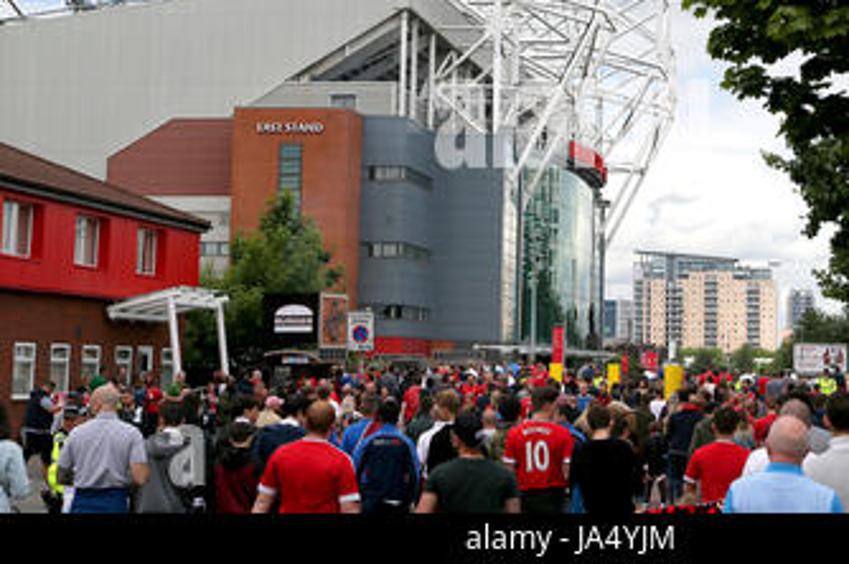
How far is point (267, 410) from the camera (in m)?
12.828
